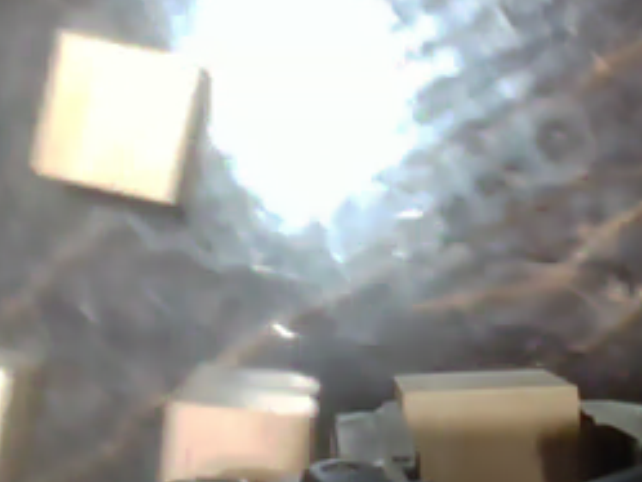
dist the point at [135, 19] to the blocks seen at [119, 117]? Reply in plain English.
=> roughly 4 centimetres
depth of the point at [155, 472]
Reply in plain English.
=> Looks like 27 centimetres.
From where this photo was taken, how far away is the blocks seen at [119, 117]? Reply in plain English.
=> About 24 centimetres from the camera.
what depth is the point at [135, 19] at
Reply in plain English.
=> It's roughly 27 centimetres from the lens.
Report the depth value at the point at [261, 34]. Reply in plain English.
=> It's roughly 27 centimetres from the lens.
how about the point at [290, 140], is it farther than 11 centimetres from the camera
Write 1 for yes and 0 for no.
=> 1
